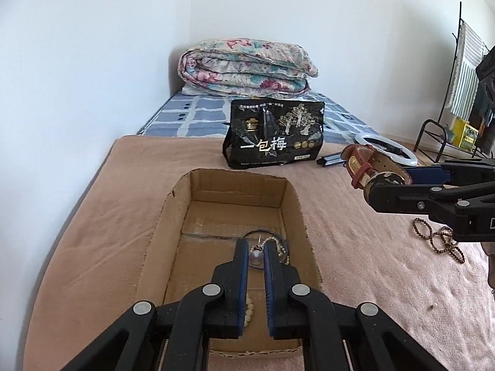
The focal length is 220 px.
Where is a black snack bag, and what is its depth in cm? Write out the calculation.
Position in the image: (275, 132)
Endpoints: (273, 98), (273, 165)
Span in pixels = 165 − 98 = 67 px
True span ≈ 15.1 cm
Distance from the camera = focal length × true span ÷ span in pixels = 220 × 15.1 ÷ 67 = 49.6 cm
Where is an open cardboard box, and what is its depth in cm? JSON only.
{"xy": [167, 222], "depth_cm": 26.8}
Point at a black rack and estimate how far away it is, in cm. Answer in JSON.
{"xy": [438, 156], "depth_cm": 146.9}
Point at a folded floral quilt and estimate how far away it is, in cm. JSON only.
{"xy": [246, 67], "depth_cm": 103.4}
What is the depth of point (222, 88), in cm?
106.7
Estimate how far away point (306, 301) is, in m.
0.072
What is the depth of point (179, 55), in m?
1.094
